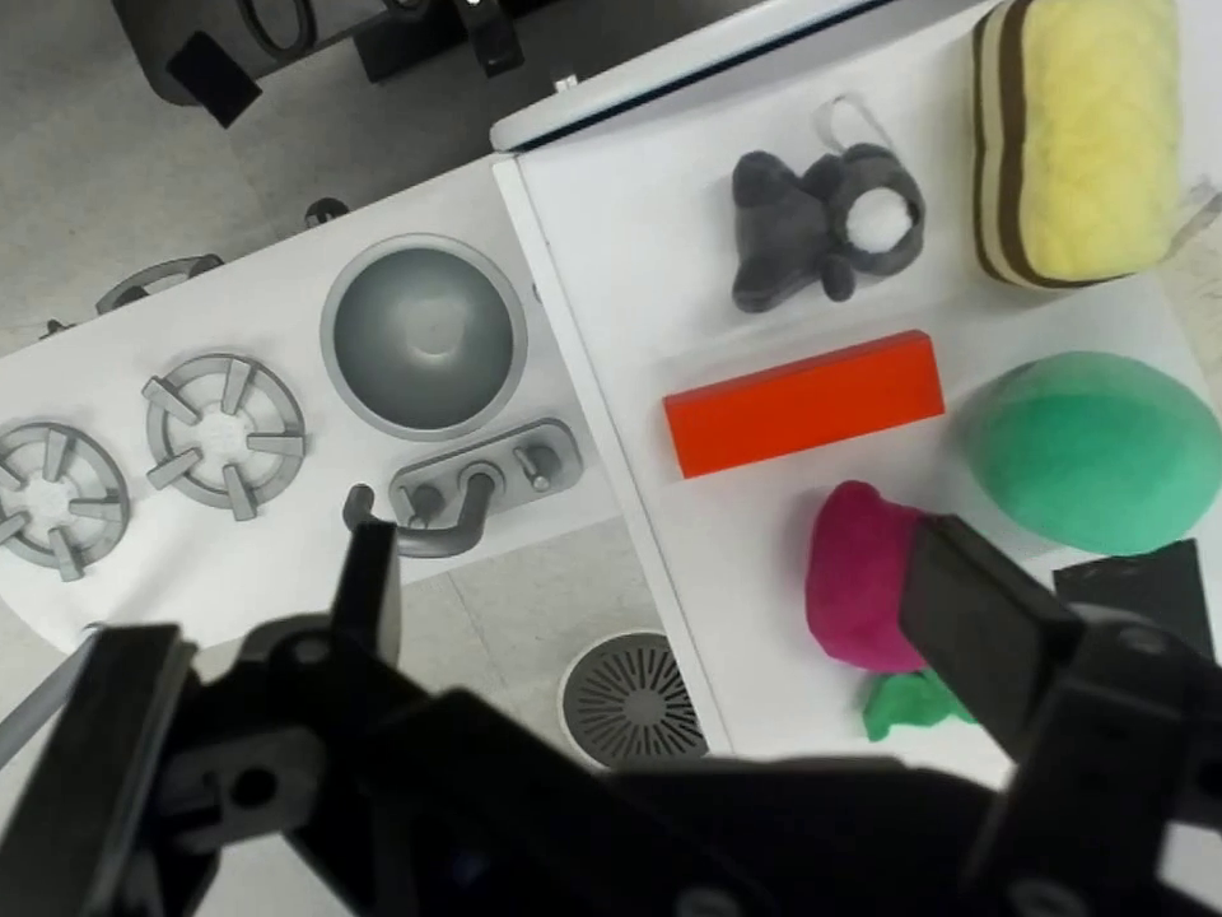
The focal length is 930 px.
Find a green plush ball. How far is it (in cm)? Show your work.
Location: (1101, 451)
Opposite edges: (1068, 547), (1116, 354)
Span in the image = √((1116 - 1068)² + (547 - 354)²) = 199 px
Real span ≈ 6.2 cm
Depth = focal length · real span / span in the image = 930 · 6.2 / 199 = 29.0 cm
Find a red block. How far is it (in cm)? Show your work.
Location: (806, 405)
Opposite edges: (672, 440), (937, 369)
Span in the image = √((937 - 672)² + (440 - 369)²) = 274 px
Real span ≈ 9.1 cm
Depth = focal length · real span / span in the image = 930 · 9.1 / 274 = 30.9 cm
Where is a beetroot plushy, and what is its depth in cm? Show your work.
Location: (858, 580)
Opposite edges: (864, 483), (865, 670)
Span in the image = √((865 - 864)² + (670 - 483)²) = 187 px
Real span ≈ 6.9 cm
Depth = focal length · real span / span in the image = 930 · 6.9 / 187 = 34.3 cm
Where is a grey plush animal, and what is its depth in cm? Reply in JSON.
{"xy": [782, 234], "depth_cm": 29.5}
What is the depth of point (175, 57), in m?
0.444
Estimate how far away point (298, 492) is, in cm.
77.8
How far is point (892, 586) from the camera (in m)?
0.314
